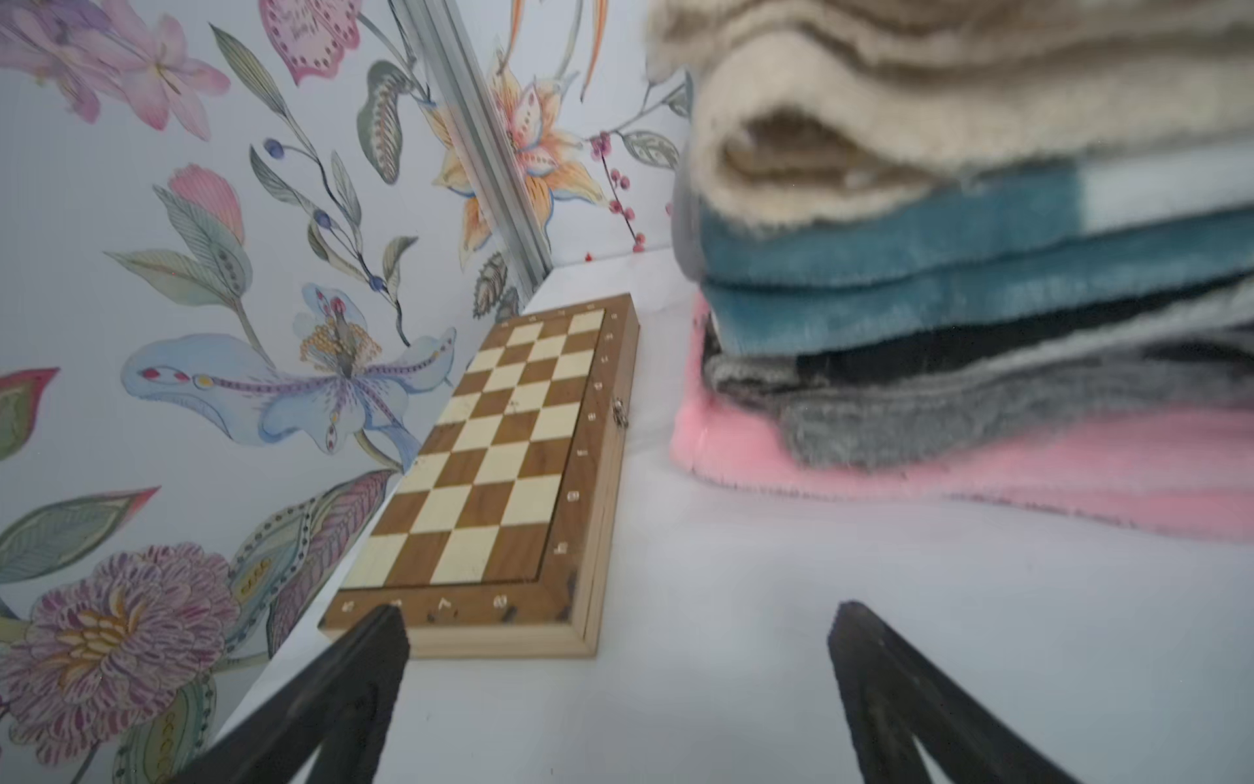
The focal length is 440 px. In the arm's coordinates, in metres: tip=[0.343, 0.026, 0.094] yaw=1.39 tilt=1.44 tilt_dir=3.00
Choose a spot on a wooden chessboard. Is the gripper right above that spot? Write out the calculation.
Wooden chessboard: pixel (485, 553)
Where the gripper would land: (691, 775)
Error right in the image ≈ -0.077 m
Error up in the image ≈ 0.070 m
Image right, in the arm's axes = (cos(yaw), sin(yaw)) = (cos(1.39), sin(1.39)) = (0.180, 0.984)
Image up, in the arm's axes = (-sin(yaw), cos(yaw)) = (-0.984, 0.180)
Move = error right × image right + error up × image up = -0.077 × (0.180, 0.984) + 0.070 × (-0.984, 0.180) = (-0.083, -0.063) m
Goal = tip + move = (0.343, 0.026) + (-0.083, -0.063) = (0.260, -0.037) m
Distance to move = √((-0.083)² + (-0.063)²) = 0.104 m
Lined up (within 0.02 m)? 0.104 ≥ 0.02, so no
